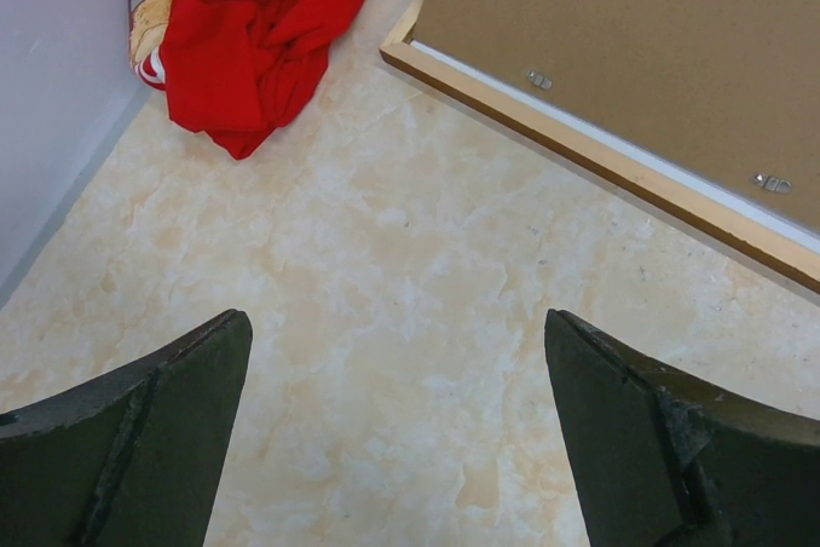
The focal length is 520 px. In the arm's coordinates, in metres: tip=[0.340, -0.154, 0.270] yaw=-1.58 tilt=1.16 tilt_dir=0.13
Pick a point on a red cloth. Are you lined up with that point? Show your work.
Red cloth: at (260, 17)
Going straight down, the gripper lands at: (495, 371)
Error right in the image: about -0.176 m
Error up in the image: about 0.292 m
Image right, in the arm's axes = (cos(yaw), sin(yaw)) = (cos(-1.58), sin(-1.58)) = (-0.009, -1.000)
Image up, in the arm's axes = (-sin(yaw), cos(yaw)) = (1.000, -0.009)
Move = error right * image right + error up * image up = -0.176 * (-0.009, -1.000) + 0.292 * (1.000, -0.009) = (0.294, 0.173) m
Target = tip + move = (0.340, -0.154) + (0.294, 0.173) = (0.634, 0.019) m
Distance to move = sqrt(0.294^2 + 0.173^2) = 0.341 m
Lined up (within 0.02 m)? 0.341 >= 0.02, so no
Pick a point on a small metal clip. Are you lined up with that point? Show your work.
Small metal clip: at (769, 183)
Going straight down, the gripper lands at: (495, 371)
Error right in the image: about 0.190 m
Error up in the image: about 0.120 m
Image right, in the arm's axes = (cos(yaw), sin(yaw)) = (cos(-1.58), sin(-1.58)) = (-0.009, -1.000)
Image up, in the arm's axes = (-sin(yaw), cos(yaw)) = (1.000, -0.009)
Move = error right * image right + error up * image up = 0.190 * (-0.009, -1.000) + 0.120 * (1.000, -0.009) = (0.118, -0.191) m
Target = tip + move = (0.340, -0.154) + (0.118, -0.191) = (0.458, -0.345) m
Distance to move = sqrt(0.118^2 + (-0.191)^2) = 0.225 m
Lined up (within 0.02 m)? 0.225 >= 0.02, so no
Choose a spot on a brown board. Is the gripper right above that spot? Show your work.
Brown board: at (727, 63)
Going straight down, the gripper lands at: (495, 371)
Error right in the image: about 0.163 m
Error up in the image: about 0.188 m
Image right, in the arm's axes = (cos(yaw), sin(yaw)) = (cos(-1.58), sin(-1.58)) = (-0.009, -1.000)
Image up, in the arm's axes = (-sin(yaw), cos(yaw)) = (1.000, -0.009)
Move = error right * image right + error up * image up = 0.163 * (-0.009, -1.000) + 0.188 * (1.000, -0.009) = (0.187, -0.165) m
Target = tip + move = (0.340, -0.154) + (0.187, -0.165) = (0.527, -0.319) m
Distance to move = sqrt(0.187^2 + (-0.165)^2) = 0.249 m
Lined up (within 0.02 m)? 0.249 >= 0.02, so no
